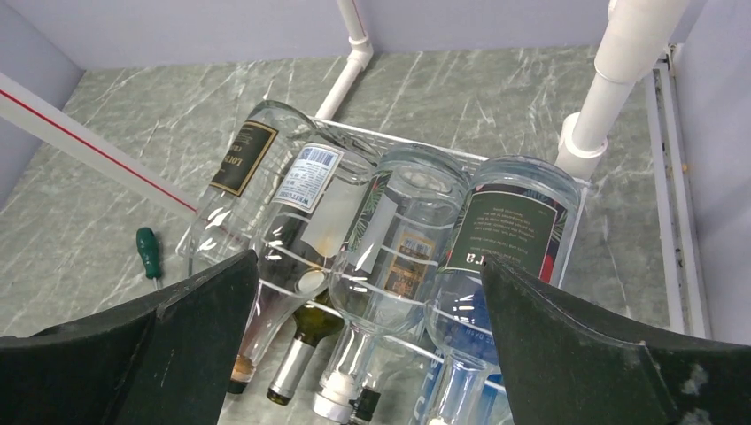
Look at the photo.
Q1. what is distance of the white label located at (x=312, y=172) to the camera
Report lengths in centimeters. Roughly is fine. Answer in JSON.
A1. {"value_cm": 36}

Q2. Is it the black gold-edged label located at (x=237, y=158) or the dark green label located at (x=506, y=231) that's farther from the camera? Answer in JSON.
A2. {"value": "black gold-edged label"}

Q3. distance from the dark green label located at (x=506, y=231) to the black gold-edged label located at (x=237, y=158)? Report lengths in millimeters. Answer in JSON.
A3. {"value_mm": 271}

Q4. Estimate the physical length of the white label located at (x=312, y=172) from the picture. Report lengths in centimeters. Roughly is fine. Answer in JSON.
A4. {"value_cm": 7}

